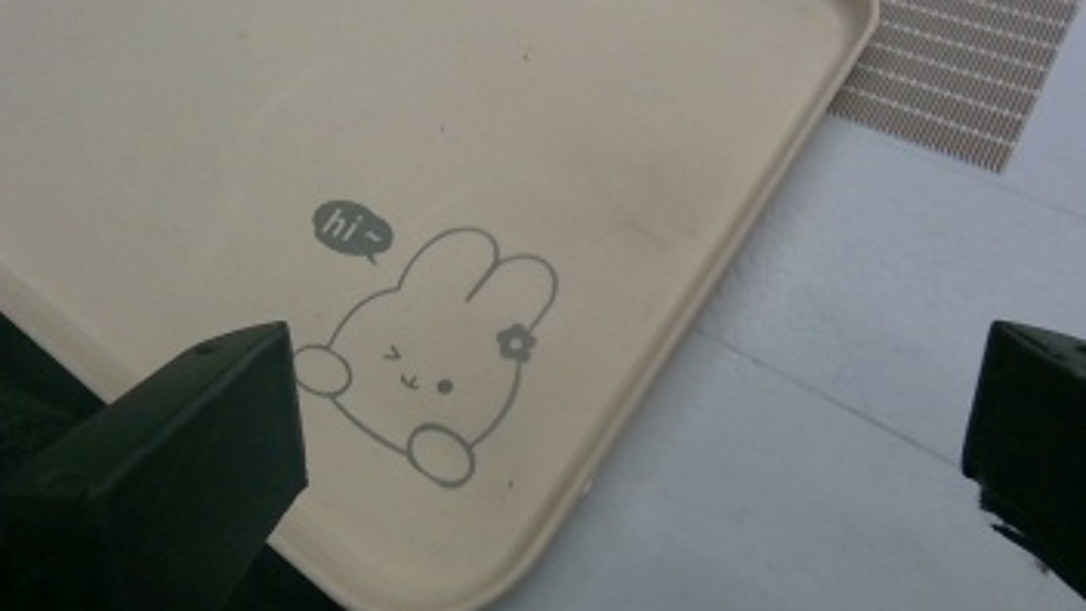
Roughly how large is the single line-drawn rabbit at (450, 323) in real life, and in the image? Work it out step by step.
True span ≈ 6.6 cm
Edge pixels: (370, 436), (500, 256)
Span in the image = √((500 − 370)² + (436 − 256)²) = 222 px
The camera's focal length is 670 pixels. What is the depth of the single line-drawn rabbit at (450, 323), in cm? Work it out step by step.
Depth = focal length × true span ÷ span in the image = 670 × 6.6 ÷ 222 = 19.9 cm
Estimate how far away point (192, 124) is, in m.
0.26
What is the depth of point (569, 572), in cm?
16.6
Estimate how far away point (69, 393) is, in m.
0.22
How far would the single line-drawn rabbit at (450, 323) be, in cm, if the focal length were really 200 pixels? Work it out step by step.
Depth = focal length × true span ÷ span in the image = 200 × 6.6 ÷ 222 = 5.9 cm
